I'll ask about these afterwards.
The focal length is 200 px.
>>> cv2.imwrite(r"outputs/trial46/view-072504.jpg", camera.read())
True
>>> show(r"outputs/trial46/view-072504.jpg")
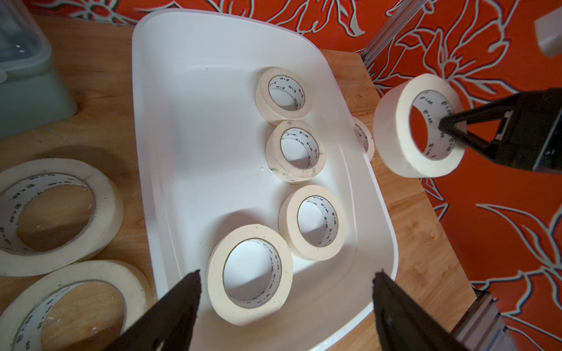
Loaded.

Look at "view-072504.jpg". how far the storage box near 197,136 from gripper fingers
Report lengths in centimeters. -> 29.7
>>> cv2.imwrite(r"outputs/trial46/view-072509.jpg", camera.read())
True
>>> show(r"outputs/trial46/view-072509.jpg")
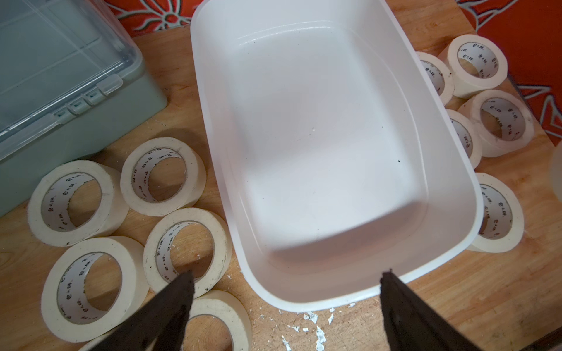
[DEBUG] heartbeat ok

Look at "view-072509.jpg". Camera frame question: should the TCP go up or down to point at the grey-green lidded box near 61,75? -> up
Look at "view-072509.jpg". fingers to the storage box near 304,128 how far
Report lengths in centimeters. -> 29.7
